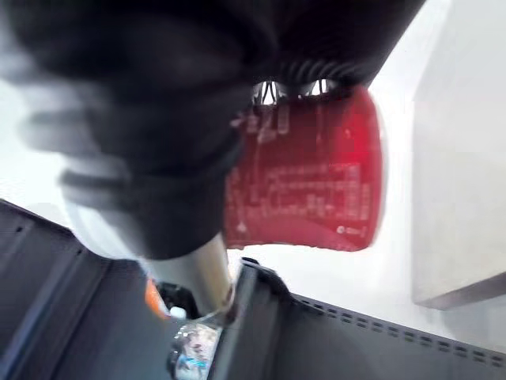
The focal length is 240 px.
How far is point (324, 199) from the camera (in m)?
0.082
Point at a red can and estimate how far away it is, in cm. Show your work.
Pixel: (316, 183)
Opposite edges: (303, 244), (306, 93)
Size in pixels = sqrt((306 - 303)^2 + (244 - 93)^2) = 151 px
Physical size: about 5.6 cm
Depth = focal length * physical size / size in pixels = 240 * 5.6 / 151 = 8.9 cm
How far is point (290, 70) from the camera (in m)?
0.078
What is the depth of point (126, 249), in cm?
6.9
